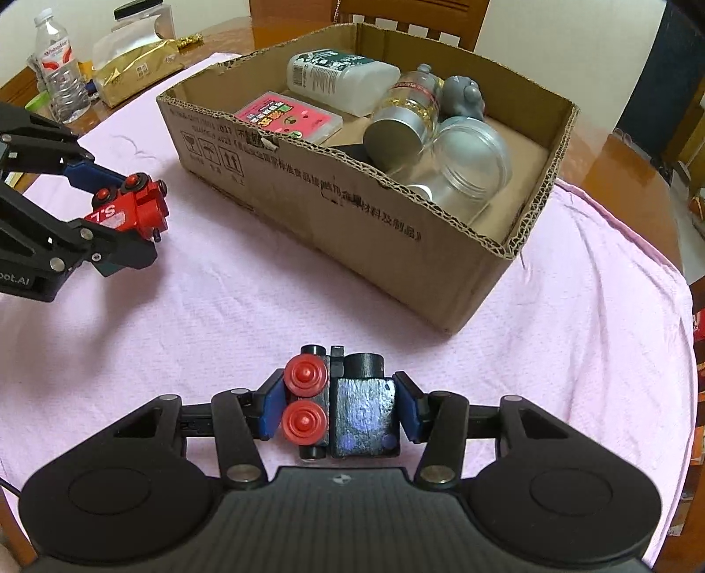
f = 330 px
Depth check: which is nearer the camera, the point located at column 348, row 406 or the spot at pixel column 356, row 303? The point located at column 348, row 406, by the look of it.
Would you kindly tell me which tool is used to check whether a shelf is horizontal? A spirit level
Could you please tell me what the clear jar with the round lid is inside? The open cardboard box
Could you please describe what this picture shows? A robot gripper holds a small black toy with red round parts above a table with a pink cloth, while another gripper holds a red toy near an open cardboard box of assorted items.
Estimate how far the spot at pixel column 154, row 197 lies from the point located at column 348, row 406 in the physical scene. (in centimeters) It comes to 14.8 cm.
